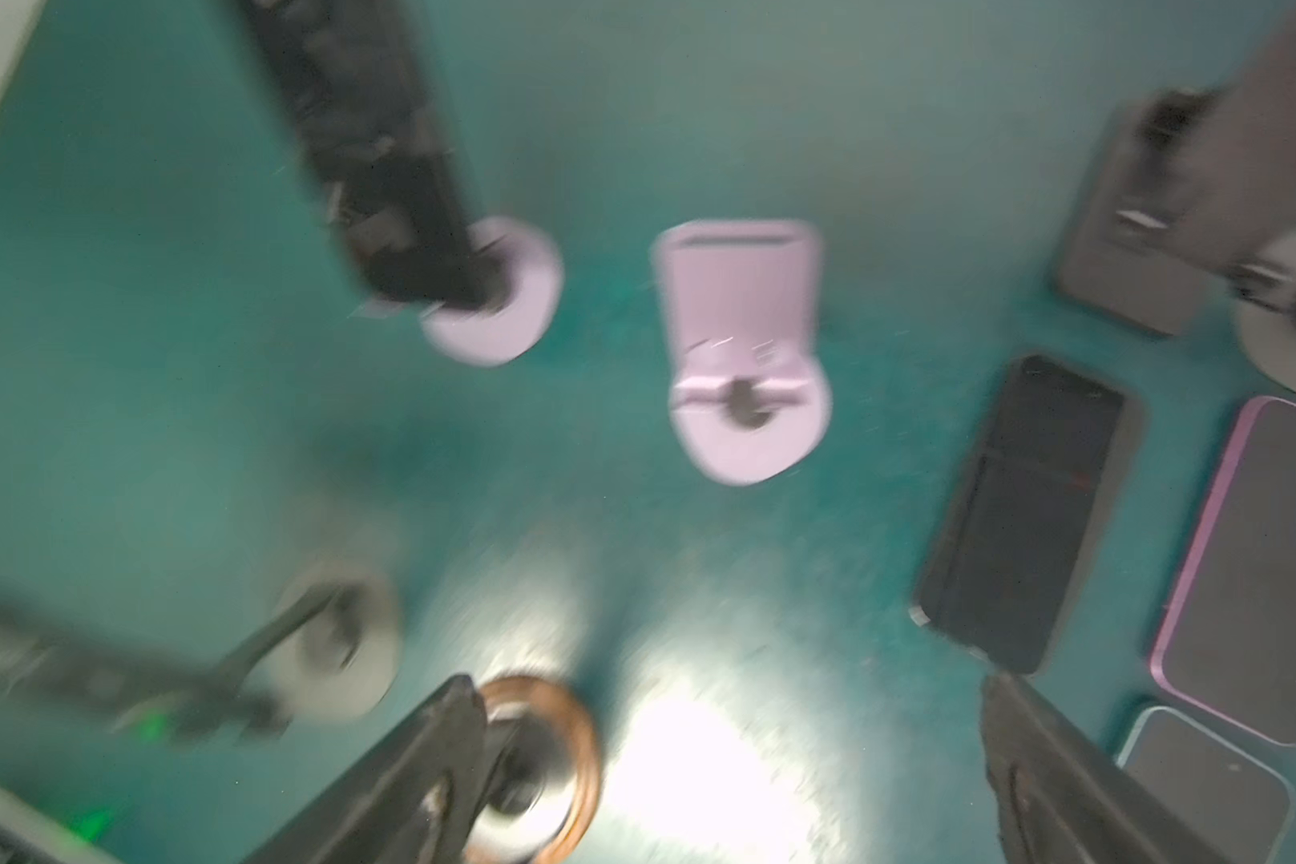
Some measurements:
length estimate for the phone at 1012,551 (centimetres) = 15.0
